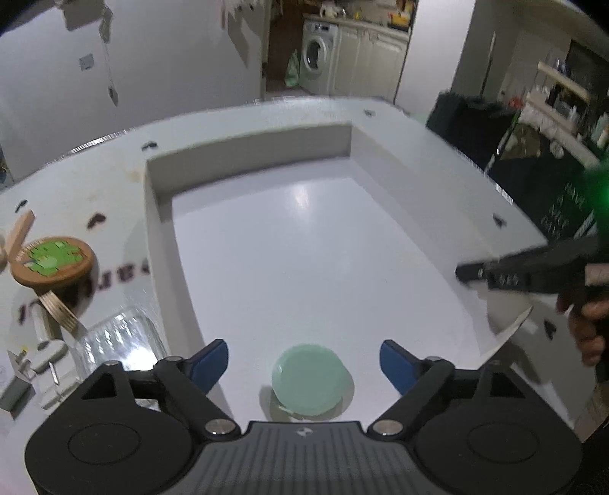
<question>Give me the range from the camera to pixel x=232, y=149. In m, please. Tell me briefly.</question>
<answer>Close to 0.305 m.</answer>
<question>distance from camera to pixel x=108, y=230? In m, please. Tell me briefly.</question>
<answer>0.265 m.</answer>
<question>Of the two, pixel x=459, y=303 and pixel x=428, y=84, which one is farther back? Answer in a sentence.</question>
<answer>The farther one is pixel x=428, y=84.</answer>
<question>Guess how far pixel x=189, y=207 is from the lens. In m, please. Answer in a sentence.</question>
<answer>I'd estimate 0.289 m.</answer>
